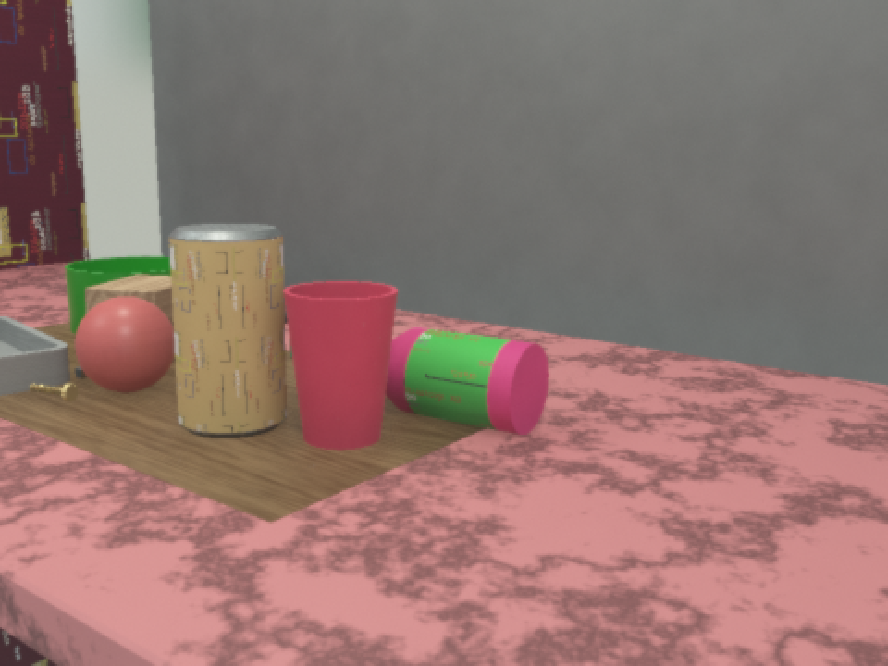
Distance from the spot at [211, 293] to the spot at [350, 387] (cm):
9.6 centimetres
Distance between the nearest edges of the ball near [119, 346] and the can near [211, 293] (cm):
4.7 centimetres
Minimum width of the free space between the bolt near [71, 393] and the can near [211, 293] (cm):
9.3 centimetres
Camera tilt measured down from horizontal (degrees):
12°
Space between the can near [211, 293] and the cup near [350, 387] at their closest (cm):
0.8 centimetres
